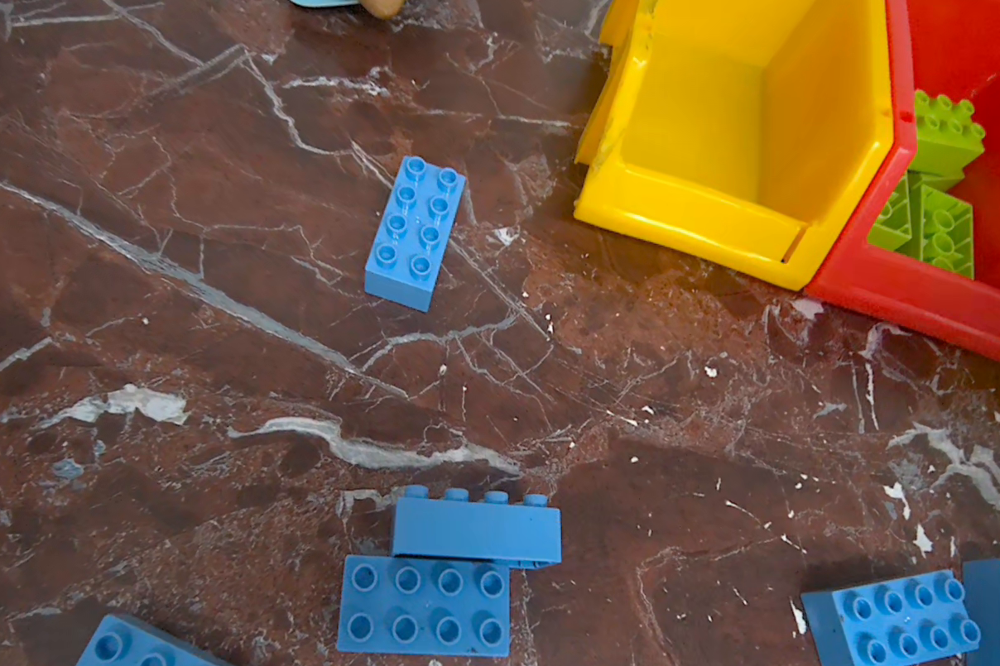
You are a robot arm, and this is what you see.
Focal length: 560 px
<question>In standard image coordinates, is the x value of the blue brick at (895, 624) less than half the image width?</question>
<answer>no</answer>
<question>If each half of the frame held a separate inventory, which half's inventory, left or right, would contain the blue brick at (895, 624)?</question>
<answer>right</answer>
